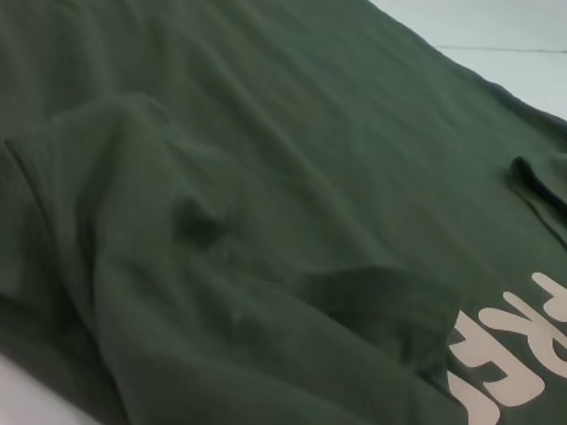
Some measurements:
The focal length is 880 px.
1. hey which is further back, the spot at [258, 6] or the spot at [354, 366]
the spot at [258, 6]
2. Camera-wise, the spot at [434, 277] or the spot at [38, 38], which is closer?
the spot at [434, 277]
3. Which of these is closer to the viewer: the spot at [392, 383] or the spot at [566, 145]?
the spot at [392, 383]
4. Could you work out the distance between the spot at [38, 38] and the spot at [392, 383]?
269 mm
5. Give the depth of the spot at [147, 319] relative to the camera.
266 mm
